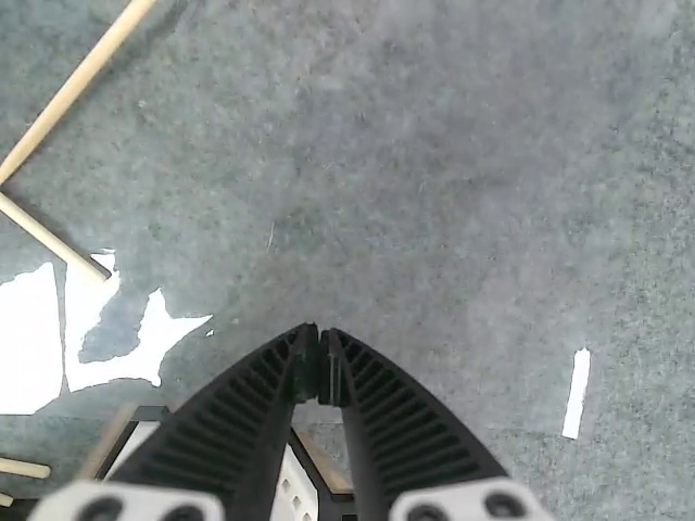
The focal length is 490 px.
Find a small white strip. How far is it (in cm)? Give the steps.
Pixel: (576, 394)
Edges: (570, 437), (584, 347)
Size in the image = sqrt((584 - 570)**2 + (437 - 347)**2) = 91 px
Actual size ~ 5.2 cm
Distance from the camera = focal length * actual size / size in the image = 490 * 5.2 / 91 = 28.0 cm
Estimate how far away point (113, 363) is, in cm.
23.0
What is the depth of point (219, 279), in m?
0.228
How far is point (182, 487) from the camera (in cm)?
7.9
